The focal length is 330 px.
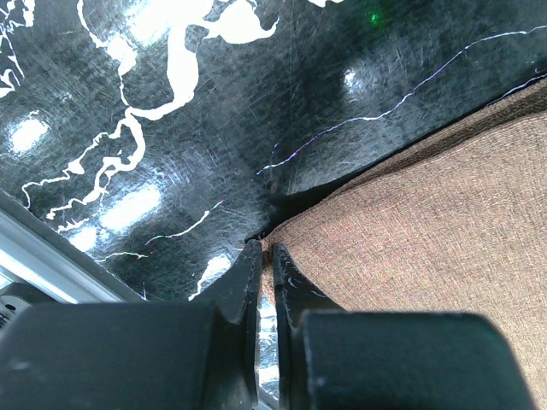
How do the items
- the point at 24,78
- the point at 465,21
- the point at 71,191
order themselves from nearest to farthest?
1. the point at 465,21
2. the point at 24,78
3. the point at 71,191

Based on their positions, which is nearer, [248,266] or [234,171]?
[248,266]

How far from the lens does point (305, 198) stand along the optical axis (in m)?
0.151

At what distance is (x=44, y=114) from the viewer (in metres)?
0.136

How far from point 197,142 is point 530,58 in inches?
4.87

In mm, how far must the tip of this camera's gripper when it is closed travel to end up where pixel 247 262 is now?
32

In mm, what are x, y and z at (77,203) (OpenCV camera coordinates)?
(-97, -2, 163)

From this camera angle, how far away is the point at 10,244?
0.184 m

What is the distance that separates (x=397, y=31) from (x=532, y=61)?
0.048 m

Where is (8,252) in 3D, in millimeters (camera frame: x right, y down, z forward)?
(-150, 25, 186)

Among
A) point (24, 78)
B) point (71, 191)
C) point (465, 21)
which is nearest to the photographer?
point (465, 21)

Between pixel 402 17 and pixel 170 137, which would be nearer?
pixel 402 17

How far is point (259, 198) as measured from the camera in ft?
0.503

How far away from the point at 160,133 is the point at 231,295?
0.081 meters

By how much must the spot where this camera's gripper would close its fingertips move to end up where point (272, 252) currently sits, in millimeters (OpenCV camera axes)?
(1, 3, 19)

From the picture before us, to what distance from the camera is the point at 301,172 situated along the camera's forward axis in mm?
143

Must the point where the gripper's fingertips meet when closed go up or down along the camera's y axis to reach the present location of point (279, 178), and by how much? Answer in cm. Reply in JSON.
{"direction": "up", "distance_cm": 3.2}

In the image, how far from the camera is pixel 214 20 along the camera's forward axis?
0.111 metres

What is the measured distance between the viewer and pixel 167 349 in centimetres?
4.0

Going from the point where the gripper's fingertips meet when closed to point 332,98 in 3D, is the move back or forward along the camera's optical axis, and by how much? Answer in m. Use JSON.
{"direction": "back", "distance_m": 0.025}

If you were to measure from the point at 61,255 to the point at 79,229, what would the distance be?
0.035 meters

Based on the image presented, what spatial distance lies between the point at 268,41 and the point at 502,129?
0.092m

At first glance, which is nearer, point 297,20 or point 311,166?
point 297,20

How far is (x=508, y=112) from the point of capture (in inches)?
4.75

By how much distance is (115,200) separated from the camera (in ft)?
0.526

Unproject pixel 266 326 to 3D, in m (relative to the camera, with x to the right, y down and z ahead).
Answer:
(-0.005, 0.076, 0.213)

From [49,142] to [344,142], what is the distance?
126mm
